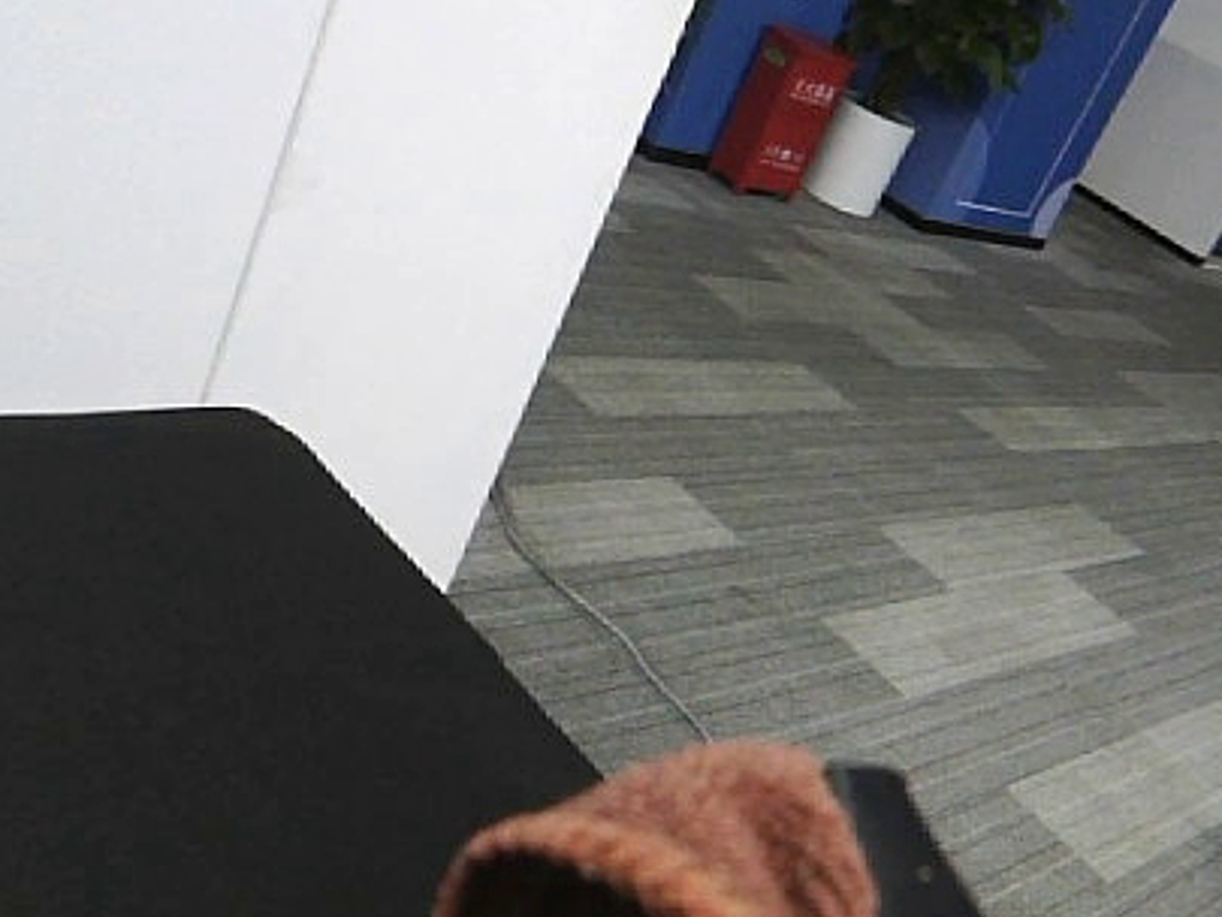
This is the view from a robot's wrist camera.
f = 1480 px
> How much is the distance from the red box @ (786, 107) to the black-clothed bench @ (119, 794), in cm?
They're about 470.8 centimetres apart.
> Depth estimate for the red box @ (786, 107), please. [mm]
5269 millimetres from the camera.
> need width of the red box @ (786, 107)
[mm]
About 354 millimetres across.
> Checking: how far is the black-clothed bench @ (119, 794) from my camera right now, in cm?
Its depth is about 82.0 centimetres.
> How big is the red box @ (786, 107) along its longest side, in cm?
around 58.4 centimetres
